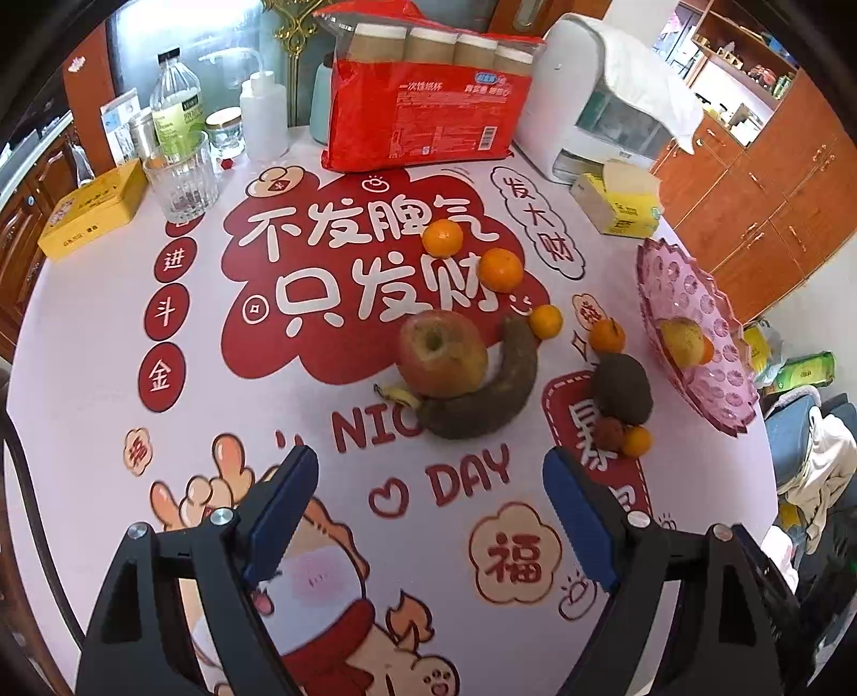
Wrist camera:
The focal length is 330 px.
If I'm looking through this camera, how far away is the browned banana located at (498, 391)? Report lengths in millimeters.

247 millimeters.

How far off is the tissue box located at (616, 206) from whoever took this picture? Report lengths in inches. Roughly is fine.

15 inches.

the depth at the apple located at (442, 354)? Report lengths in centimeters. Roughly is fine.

22 centimeters.

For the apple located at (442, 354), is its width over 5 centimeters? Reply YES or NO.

YES.

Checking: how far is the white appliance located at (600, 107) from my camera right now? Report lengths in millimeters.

309 millimeters.

